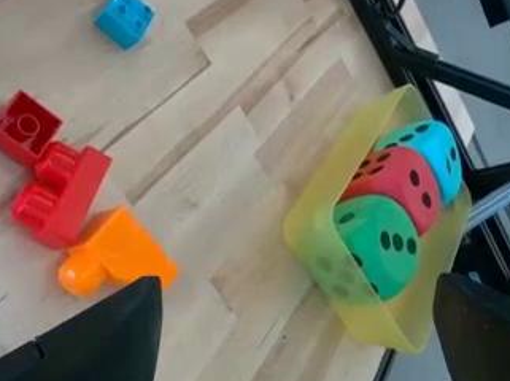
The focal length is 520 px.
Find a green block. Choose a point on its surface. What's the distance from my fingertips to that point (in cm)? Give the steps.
Where the fingertips would meet: at (304, 295), depth ~ 11.0 cm
Green block: at (374, 224), depth ~ 46.8 cm
Ahead = object depth - fingertip depth = 46.8 - 11.0 = 35.8 cm
Right of the fingertips ~ 9.6 cm
Down from the fingertips ~ -0.1 cm
Straight-line distance = sqrt(ahead**2 + right**2 + down**2) = sqrt(35.8**2 + 9.6**2 + (-0.1)**2) = 37.1 cm
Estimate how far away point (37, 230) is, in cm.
31.3
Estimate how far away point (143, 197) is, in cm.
38.9
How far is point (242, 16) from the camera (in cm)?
50.6
